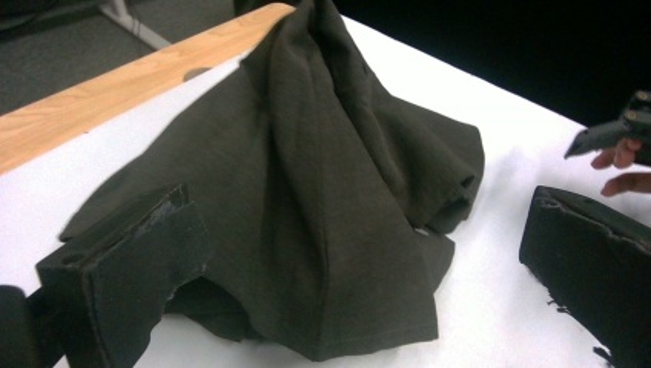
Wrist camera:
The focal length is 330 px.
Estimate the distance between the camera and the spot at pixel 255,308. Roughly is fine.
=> 18 centimetres.
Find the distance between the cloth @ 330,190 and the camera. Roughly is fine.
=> 19 centimetres.
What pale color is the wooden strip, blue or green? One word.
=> Tan
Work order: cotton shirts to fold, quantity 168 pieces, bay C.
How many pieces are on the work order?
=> 168 pieces
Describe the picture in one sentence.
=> A dark, rumpled piece of fabric lies on a white surface with a wooden edge, between black gripper jaws, with a person's fingers at the right.
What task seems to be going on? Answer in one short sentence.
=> A gripper seems to be handling or folding a garment on a table.
